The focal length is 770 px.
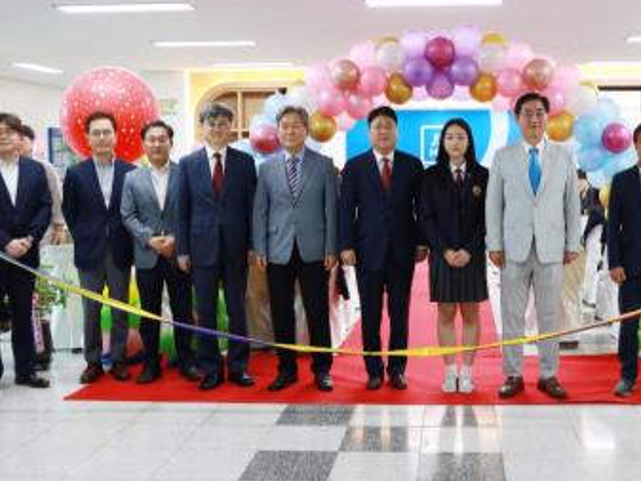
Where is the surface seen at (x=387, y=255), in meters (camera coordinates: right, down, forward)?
(0.37, 0.08, 4.26)

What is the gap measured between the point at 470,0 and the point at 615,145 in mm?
2270

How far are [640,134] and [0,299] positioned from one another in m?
3.80

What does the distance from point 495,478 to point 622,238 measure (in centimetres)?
171

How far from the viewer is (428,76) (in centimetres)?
525

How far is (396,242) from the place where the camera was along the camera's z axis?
4.22 m

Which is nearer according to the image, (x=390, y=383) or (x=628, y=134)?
(x=390, y=383)

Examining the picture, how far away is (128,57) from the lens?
11.8 meters

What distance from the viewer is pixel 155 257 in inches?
182

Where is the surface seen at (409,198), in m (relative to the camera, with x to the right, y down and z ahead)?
(0.50, -0.23, 4.22)

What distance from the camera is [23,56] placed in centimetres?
1130

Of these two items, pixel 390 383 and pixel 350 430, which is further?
pixel 390 383

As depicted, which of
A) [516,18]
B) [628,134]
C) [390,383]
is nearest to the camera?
[390,383]

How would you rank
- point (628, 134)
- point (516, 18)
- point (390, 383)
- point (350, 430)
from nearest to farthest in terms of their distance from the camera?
point (350, 430)
point (390, 383)
point (628, 134)
point (516, 18)

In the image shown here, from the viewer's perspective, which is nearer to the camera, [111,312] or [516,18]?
[111,312]

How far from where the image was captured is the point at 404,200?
4.19 meters

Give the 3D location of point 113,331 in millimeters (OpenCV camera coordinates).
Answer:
(-1233, 547, 4875)

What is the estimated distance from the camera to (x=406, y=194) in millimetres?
4204

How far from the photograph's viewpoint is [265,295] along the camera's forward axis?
523 cm

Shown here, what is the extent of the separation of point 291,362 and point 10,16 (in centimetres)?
567

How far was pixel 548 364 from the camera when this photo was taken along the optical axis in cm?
422

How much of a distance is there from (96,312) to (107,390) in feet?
1.65

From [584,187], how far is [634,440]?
280 centimetres
